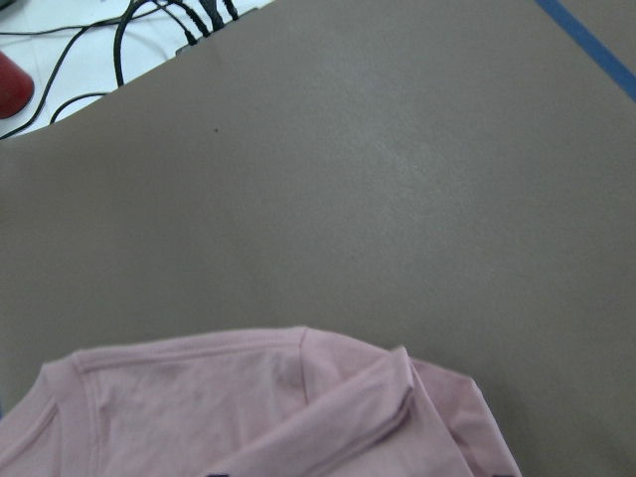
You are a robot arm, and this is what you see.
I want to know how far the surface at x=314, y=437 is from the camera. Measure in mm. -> 222 mm
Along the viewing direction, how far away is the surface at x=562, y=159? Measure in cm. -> 24.4 cm
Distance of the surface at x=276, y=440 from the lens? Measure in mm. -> 225 mm
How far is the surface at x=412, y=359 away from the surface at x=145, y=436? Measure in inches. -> 5.7 in
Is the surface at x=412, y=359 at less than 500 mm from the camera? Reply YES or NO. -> YES
